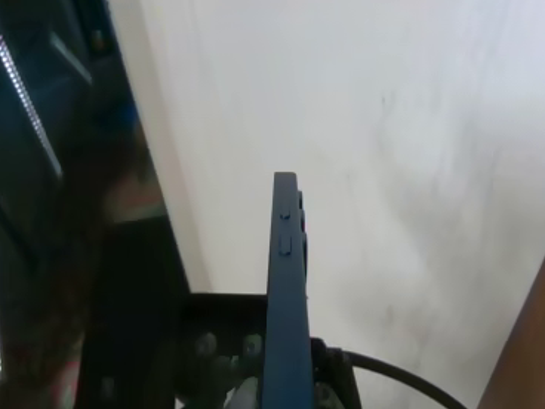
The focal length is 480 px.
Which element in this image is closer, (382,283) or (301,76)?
(301,76)

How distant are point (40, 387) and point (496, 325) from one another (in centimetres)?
201.1

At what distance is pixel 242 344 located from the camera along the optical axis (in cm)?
19.6

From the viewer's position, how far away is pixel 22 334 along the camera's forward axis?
6.652ft

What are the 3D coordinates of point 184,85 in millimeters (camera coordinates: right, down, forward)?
(-60, -82, 340)

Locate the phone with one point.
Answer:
(291, 303)

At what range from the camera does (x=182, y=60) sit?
1.079 feet

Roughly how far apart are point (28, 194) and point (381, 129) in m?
2.030

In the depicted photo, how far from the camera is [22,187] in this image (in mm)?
2067

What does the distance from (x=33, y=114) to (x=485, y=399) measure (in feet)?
6.194

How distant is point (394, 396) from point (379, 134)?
0.444 metres

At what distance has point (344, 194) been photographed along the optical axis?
0.420 metres

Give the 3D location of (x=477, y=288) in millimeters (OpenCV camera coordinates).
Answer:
(234, 95, 531)

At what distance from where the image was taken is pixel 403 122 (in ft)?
1.253

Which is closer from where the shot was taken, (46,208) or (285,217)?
(285,217)

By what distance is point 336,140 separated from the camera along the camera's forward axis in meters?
0.384

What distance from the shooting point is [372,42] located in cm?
33.7

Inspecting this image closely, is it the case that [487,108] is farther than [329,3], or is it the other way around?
[487,108]
